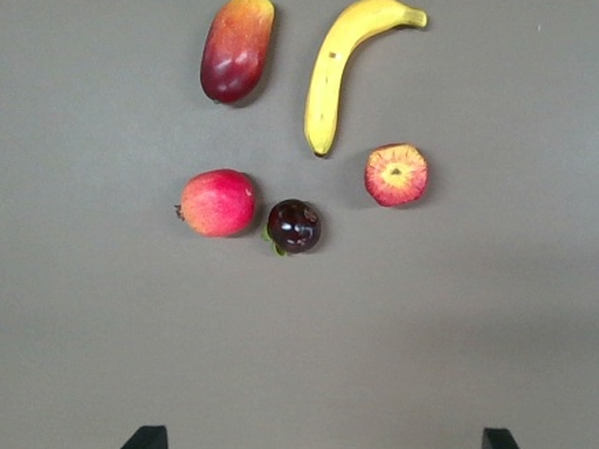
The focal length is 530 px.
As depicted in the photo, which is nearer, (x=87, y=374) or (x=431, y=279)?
(x=431, y=279)

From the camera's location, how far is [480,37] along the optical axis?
58.8 cm

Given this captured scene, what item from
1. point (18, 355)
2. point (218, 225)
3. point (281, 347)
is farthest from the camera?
point (18, 355)

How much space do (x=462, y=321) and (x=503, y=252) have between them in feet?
0.308

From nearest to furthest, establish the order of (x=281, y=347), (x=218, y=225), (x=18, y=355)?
(x=218, y=225) < (x=281, y=347) < (x=18, y=355)

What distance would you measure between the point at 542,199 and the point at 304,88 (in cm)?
30.1

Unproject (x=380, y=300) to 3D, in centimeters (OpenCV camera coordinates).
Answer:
(9.7, 9.0, 62.1)

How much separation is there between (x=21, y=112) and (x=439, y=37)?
19.55 inches

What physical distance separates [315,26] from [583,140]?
33.0cm

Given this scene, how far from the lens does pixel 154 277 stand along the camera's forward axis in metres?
0.661

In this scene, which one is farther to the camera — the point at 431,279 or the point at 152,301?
the point at 152,301

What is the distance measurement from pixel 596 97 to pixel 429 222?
0.234 m

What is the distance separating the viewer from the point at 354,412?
2.081 feet

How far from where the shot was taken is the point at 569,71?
574mm

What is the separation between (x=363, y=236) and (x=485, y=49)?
0.825 feet

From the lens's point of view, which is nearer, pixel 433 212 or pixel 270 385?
pixel 433 212

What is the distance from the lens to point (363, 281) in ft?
2.044

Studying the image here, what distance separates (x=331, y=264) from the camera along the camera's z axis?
62.8 cm

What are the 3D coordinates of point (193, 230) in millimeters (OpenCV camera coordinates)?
(-123, 8, 650)

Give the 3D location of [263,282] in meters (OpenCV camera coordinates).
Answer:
(-0.041, 0.070, 0.641)

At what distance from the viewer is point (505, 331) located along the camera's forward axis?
60.1cm

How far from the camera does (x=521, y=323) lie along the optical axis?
1.959ft

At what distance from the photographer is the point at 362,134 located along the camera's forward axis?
24.18 inches
